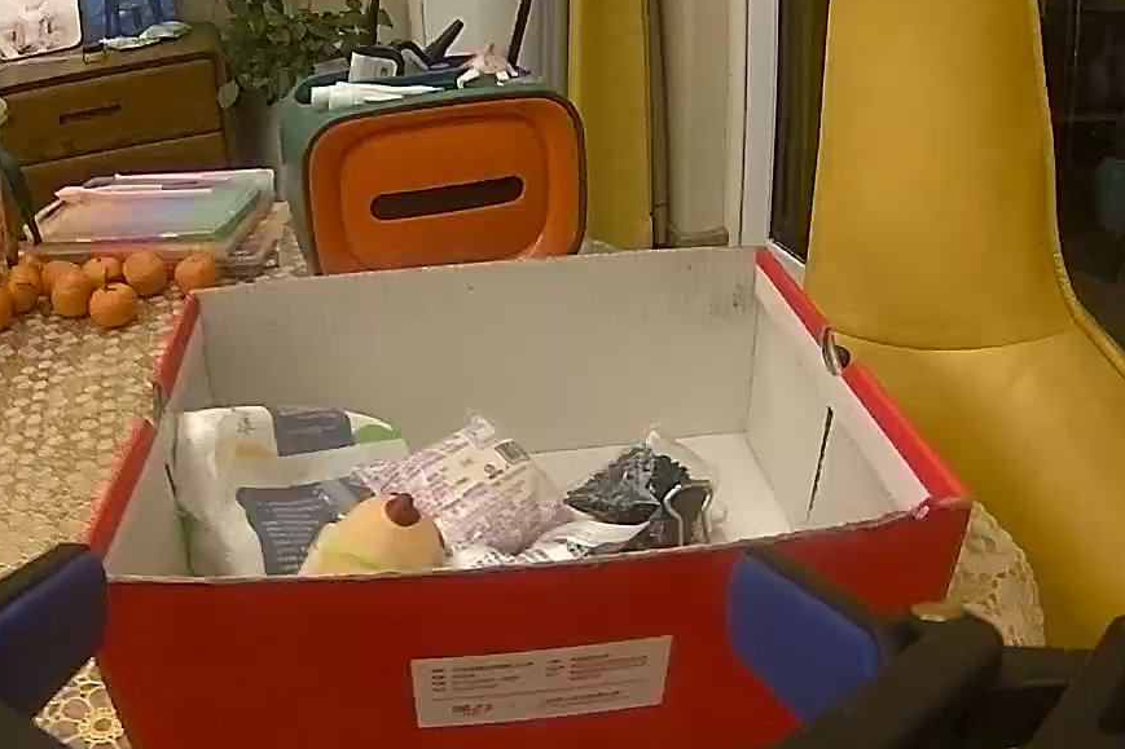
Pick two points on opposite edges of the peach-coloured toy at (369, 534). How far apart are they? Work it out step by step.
Actual span ~ 4.4 cm
Edge pixels: (317, 536), (440, 532)
Apparent span = sqrt((440 - 317)**2 + (536 - 532)**2) = 123 px
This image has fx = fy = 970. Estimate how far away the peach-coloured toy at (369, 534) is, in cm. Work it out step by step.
Depth = focal length * actual span / apparent span = 970 * 4.4 / 123 = 34.7 cm
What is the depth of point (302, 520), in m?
0.362
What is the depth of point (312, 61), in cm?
176.2
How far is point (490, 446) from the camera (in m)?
0.398
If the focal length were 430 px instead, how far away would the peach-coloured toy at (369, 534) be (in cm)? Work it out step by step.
Depth = focal length * actual span / apparent span = 430 * 4.4 / 123 = 15.4 cm
